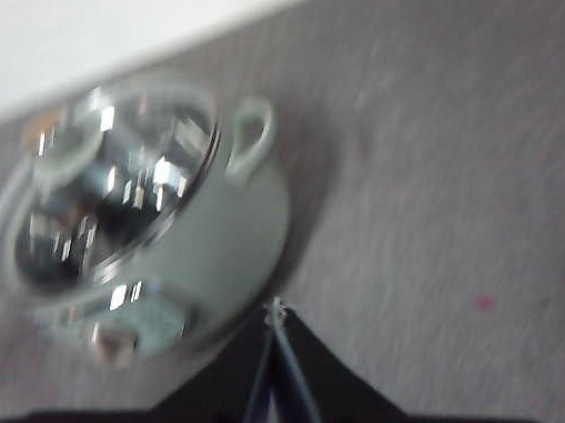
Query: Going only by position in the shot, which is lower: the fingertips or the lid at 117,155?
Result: the fingertips
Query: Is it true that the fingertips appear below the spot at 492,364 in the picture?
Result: no
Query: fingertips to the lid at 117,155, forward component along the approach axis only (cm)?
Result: 35 centimeters
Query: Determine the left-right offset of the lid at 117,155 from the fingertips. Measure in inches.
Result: 6 inches left
